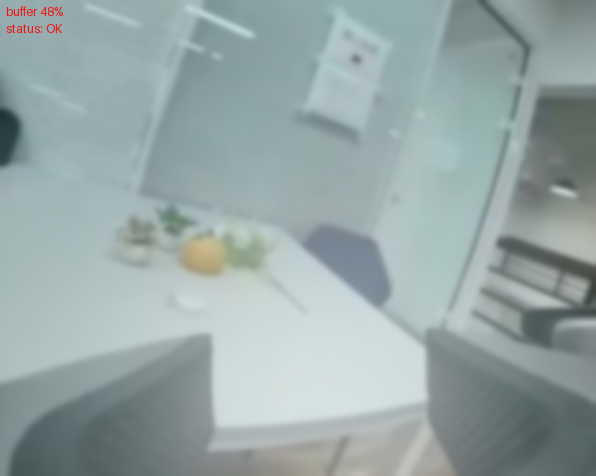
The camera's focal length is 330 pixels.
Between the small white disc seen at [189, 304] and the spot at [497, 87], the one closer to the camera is the small white disc seen at [189, 304].
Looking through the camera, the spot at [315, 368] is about 0.50 m away.
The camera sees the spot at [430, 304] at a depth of 2.13 m.
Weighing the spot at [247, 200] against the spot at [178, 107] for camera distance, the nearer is the spot at [178, 107].
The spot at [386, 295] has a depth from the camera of 1.37 m.
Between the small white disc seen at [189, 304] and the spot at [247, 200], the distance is 0.84 m.
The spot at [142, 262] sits 0.64 m from the camera.
